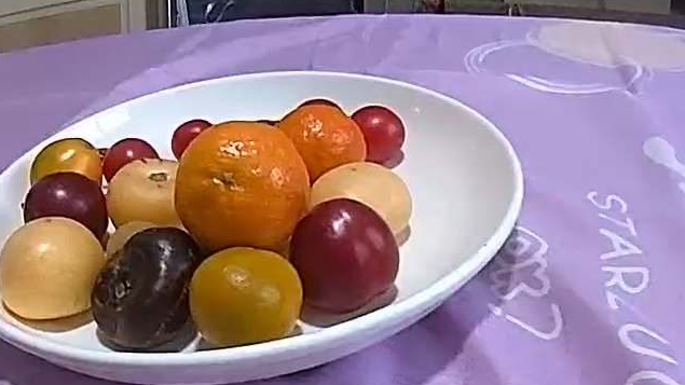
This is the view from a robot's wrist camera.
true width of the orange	5 centimetres
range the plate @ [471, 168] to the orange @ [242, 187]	13 centimetres
